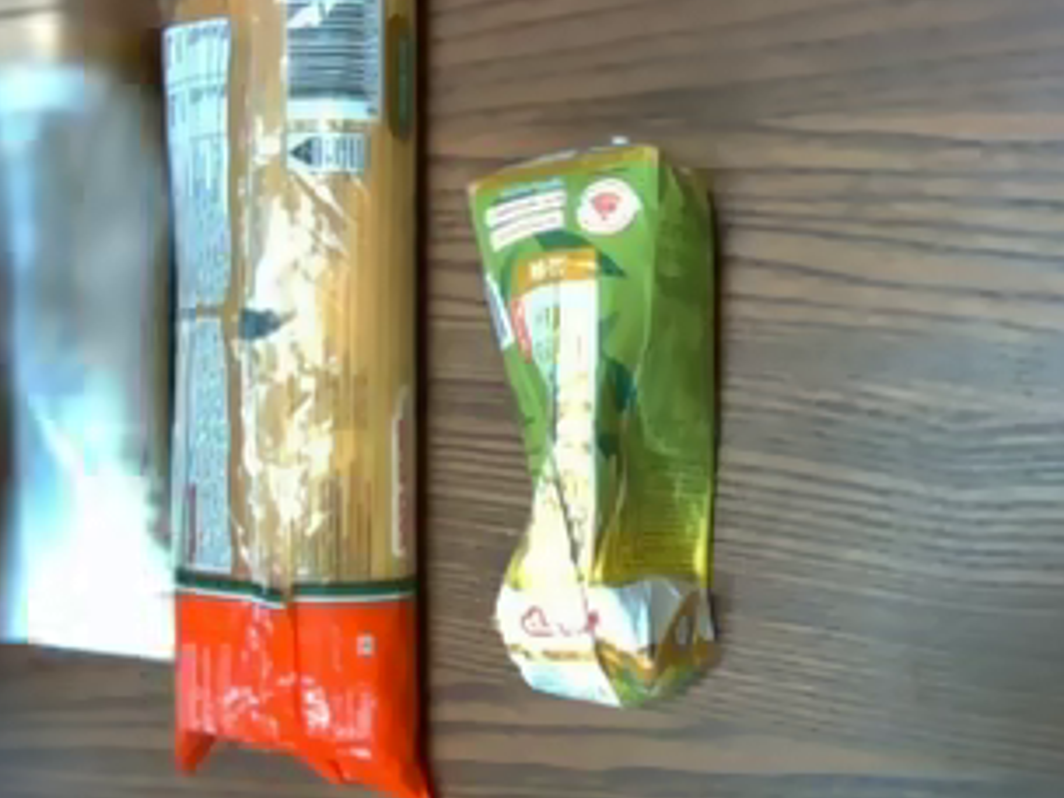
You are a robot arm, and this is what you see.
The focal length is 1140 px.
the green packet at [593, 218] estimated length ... 13.9 cm
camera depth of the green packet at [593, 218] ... 27.4 cm
